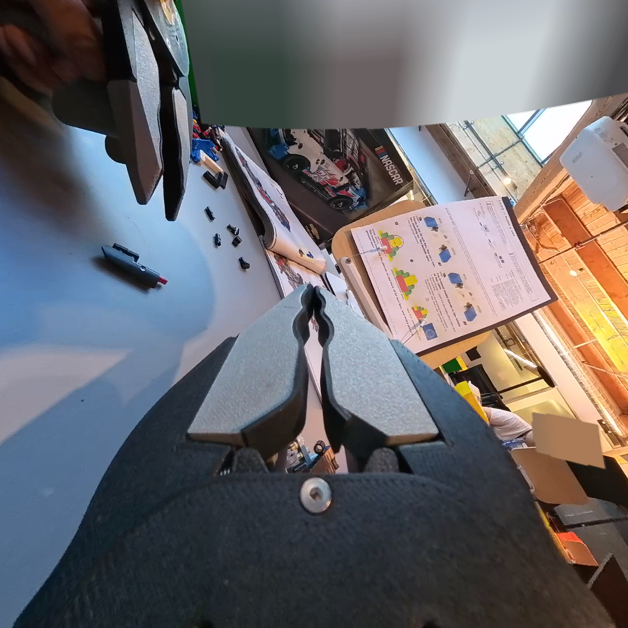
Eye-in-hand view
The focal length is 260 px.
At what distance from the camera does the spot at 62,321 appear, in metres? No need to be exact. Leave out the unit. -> 0.14
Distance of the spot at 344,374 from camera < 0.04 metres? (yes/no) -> no
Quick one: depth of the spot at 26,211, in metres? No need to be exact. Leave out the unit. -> 0.15
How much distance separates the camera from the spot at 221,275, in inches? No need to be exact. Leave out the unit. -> 11
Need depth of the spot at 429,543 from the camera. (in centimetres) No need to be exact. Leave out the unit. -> 4
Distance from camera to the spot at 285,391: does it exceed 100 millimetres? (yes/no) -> no
